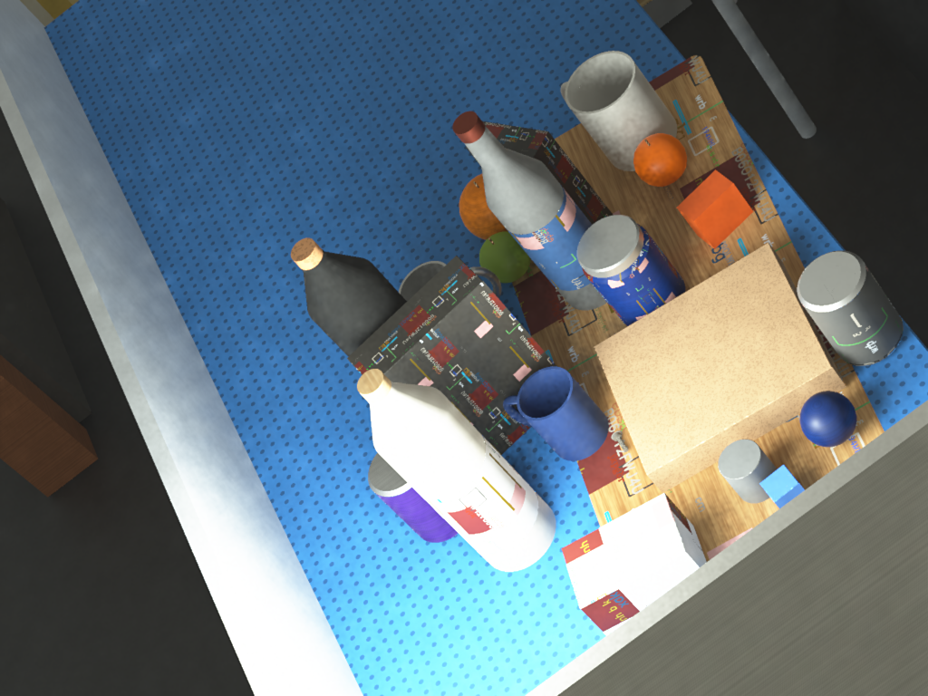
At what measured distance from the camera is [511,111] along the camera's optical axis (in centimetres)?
301.9

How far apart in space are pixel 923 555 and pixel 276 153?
4.286 ft

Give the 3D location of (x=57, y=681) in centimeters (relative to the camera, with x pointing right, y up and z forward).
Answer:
(-69.7, -57.3, 423.0)

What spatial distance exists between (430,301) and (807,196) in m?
1.520

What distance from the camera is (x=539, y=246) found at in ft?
8.791

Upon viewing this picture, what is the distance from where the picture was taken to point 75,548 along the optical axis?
4394mm

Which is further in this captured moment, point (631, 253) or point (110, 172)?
point (110, 172)

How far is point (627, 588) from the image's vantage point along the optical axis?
2444 mm

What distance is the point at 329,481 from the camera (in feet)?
9.268

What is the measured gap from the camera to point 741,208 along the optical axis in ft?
8.904

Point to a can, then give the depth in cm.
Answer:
(850, 308), 245.2 cm

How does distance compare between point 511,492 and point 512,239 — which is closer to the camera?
point 511,492

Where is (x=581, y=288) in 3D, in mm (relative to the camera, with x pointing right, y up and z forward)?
(130, 66, 2737)

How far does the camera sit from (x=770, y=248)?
2629 millimetres

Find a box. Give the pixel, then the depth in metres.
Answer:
(632,562), 2.449 metres

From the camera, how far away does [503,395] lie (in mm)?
2668

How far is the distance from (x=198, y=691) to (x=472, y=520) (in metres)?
1.626

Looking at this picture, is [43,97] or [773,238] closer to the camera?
[773,238]

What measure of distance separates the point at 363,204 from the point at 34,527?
5.386 ft
